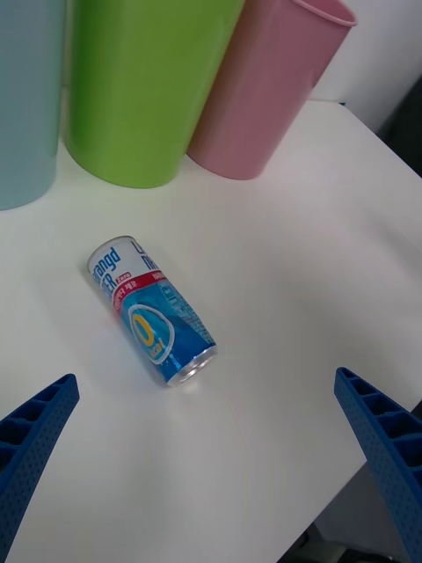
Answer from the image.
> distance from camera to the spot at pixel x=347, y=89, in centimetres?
82.9 cm.
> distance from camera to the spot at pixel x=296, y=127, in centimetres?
69.9 cm.
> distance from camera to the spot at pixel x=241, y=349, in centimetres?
34.8 cm.
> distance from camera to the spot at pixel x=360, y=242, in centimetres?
54.4 cm.
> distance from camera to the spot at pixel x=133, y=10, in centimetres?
27.6 cm.
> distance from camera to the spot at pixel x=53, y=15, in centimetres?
24.5 cm.
